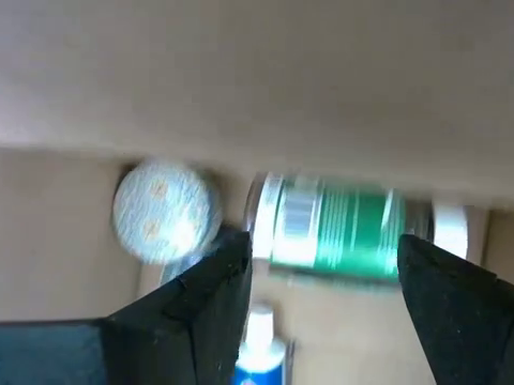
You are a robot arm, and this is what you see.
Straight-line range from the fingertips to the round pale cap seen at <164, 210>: 12.8 cm.
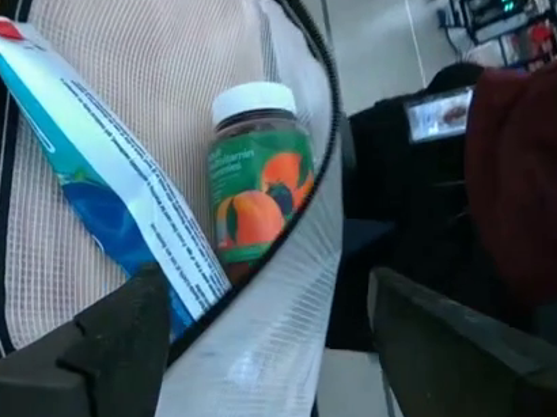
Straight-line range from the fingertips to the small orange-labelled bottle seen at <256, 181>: 13.6 cm.
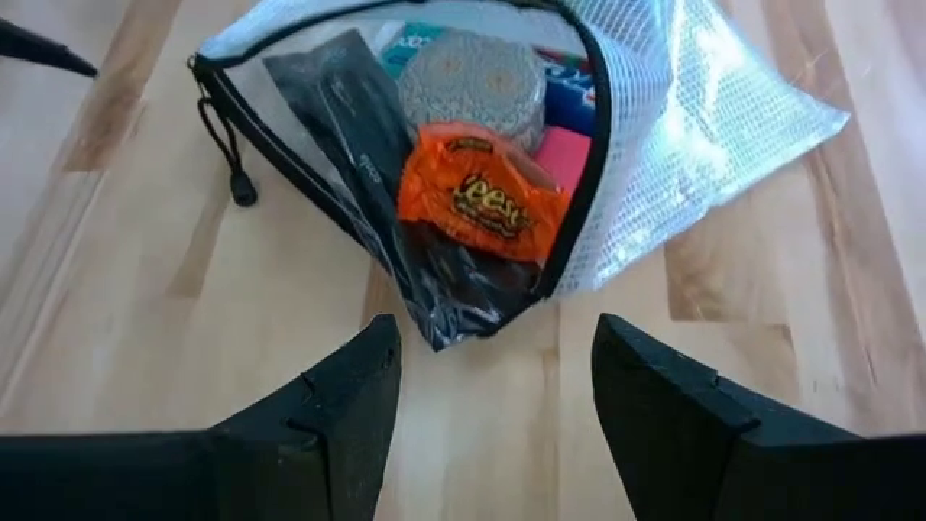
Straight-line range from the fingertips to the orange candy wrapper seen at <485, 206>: 8.4 cm.
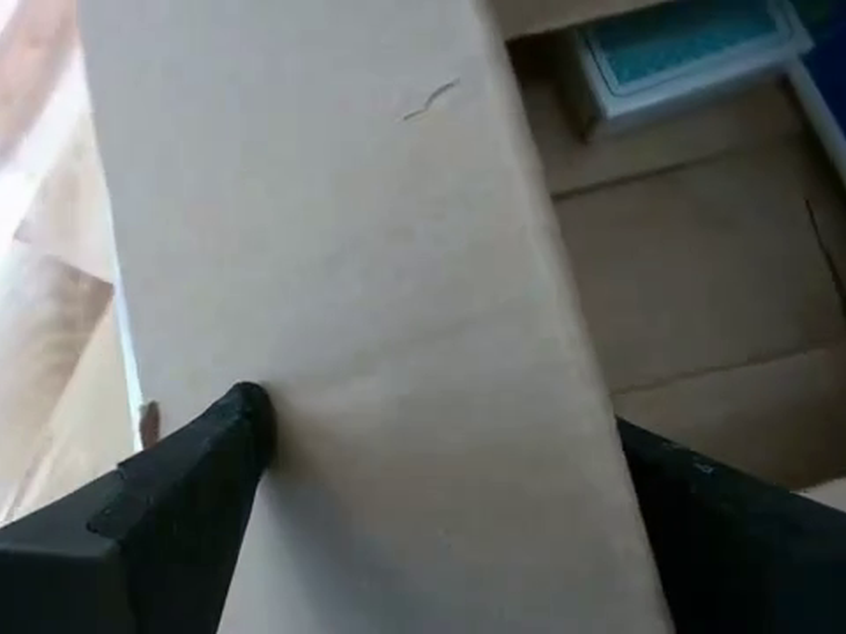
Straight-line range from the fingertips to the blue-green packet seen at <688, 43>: 16.0 cm.
